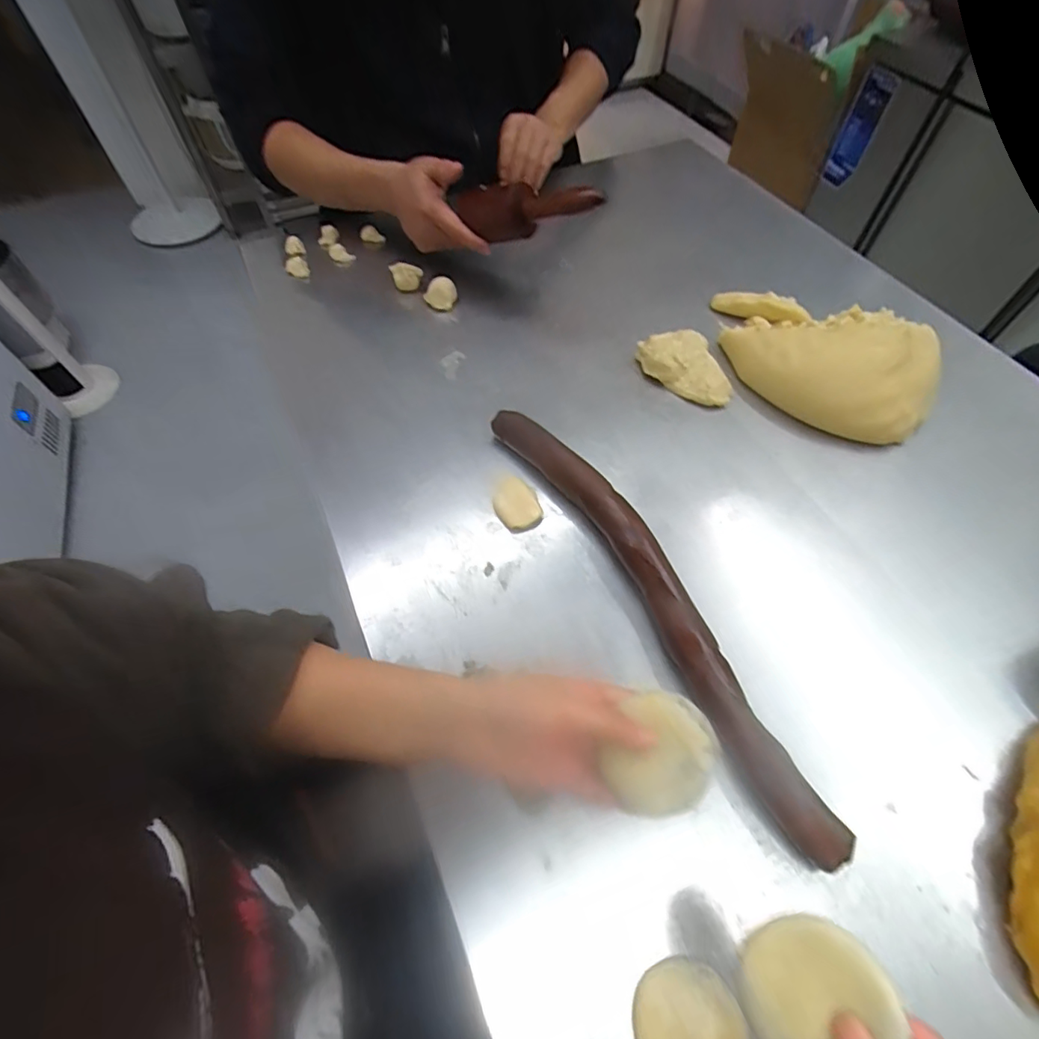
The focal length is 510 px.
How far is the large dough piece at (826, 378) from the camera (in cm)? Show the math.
Edges: (718, 344), (941, 374)
Real size ≈ 24.9 cm
Apparent size = sqrt((941 - 718)^2 + (374 - 344)^2) = 225 px
Distance = focal length * real size / apparent size = 510 * 24.9 / 225 = 56.4 cm
